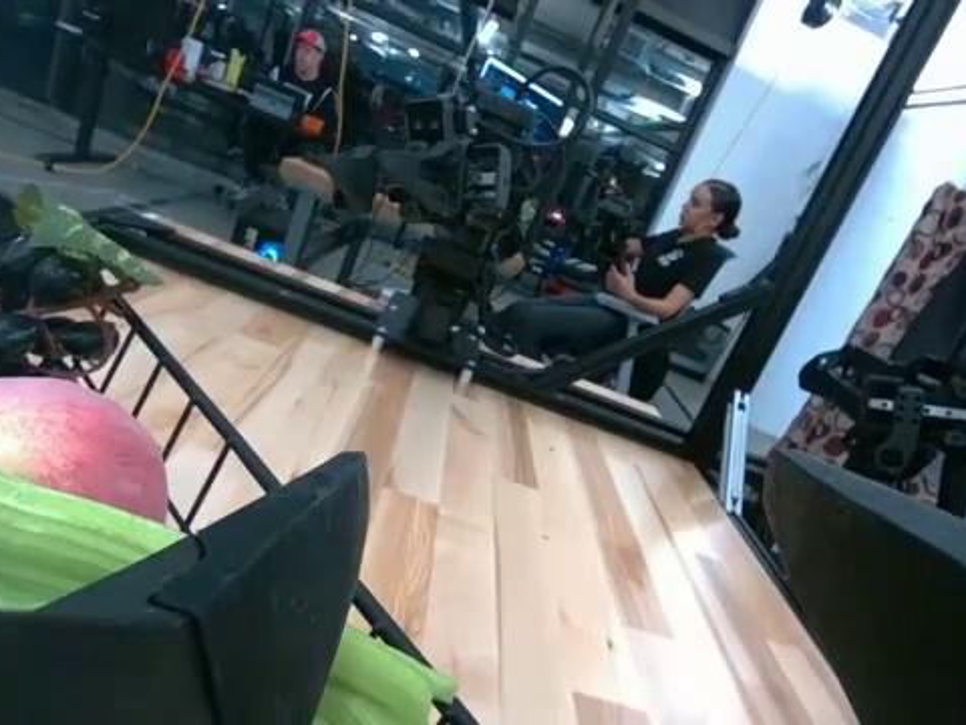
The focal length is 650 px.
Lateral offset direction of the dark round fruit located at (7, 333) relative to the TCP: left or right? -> It's left for the dark round fruit located at (7, 333).
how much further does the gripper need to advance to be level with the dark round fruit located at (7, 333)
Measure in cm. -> Roughly 11cm.
